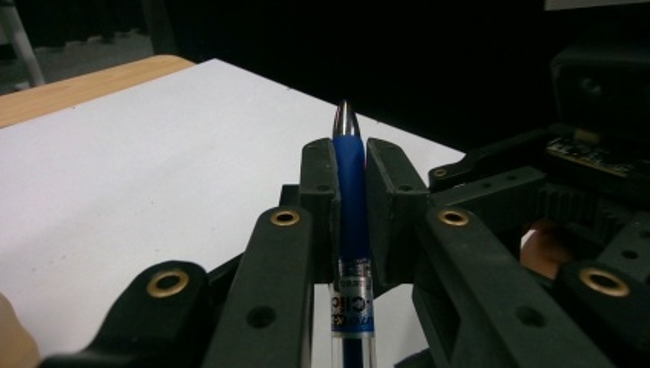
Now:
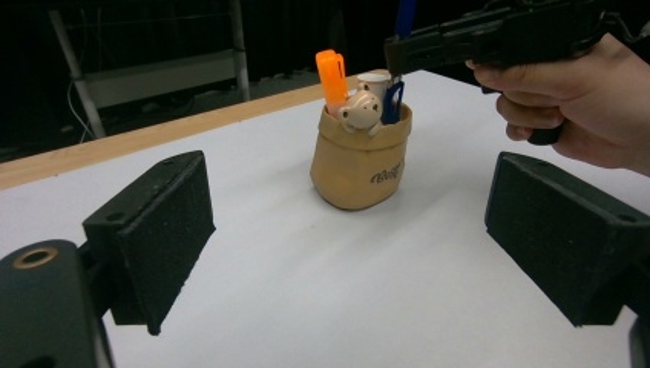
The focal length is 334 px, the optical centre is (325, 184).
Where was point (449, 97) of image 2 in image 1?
[241, 107]
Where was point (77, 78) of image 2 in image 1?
out of view
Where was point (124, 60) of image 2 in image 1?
out of view
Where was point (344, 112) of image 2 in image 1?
out of view
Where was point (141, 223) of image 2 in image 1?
on the gripper
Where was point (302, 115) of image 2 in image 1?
out of view
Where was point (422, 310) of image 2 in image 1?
out of view
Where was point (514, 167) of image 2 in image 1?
on the gripper
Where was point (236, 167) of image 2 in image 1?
out of view
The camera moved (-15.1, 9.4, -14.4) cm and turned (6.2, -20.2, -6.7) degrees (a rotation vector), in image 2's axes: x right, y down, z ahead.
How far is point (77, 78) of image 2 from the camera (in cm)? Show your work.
Match in image 1: out of view, so can't triangulate
Depth ~ 133.2 cm
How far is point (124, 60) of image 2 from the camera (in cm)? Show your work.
Match in image 1: out of view, so can't triangulate
Depth ~ 175.9 cm
